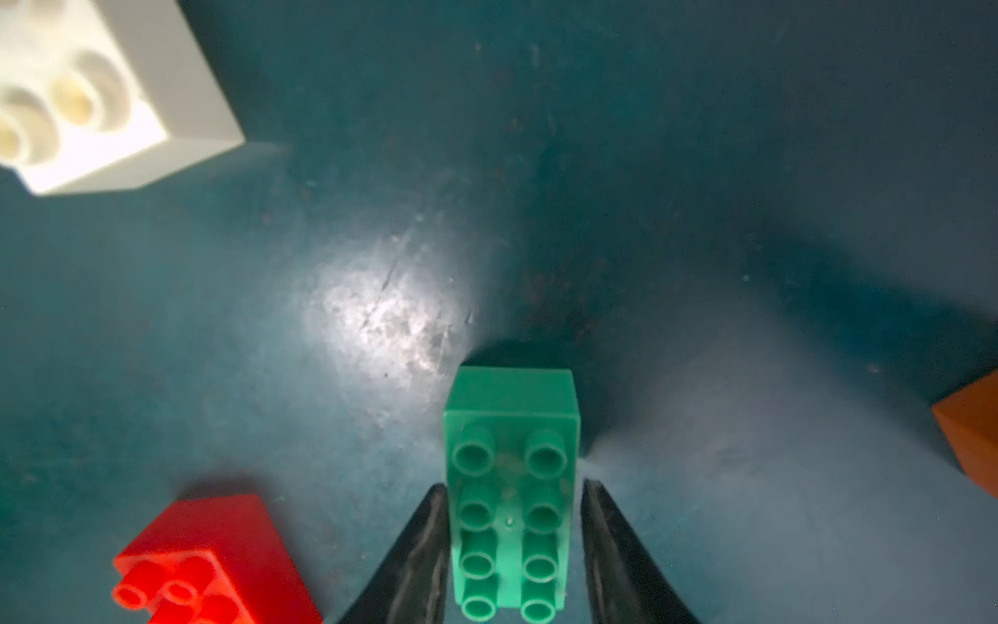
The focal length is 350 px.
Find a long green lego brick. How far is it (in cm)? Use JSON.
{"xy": [511, 414], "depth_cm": 7.9}
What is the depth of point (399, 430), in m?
0.111
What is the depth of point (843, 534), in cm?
11.6
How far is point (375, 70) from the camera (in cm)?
8.0
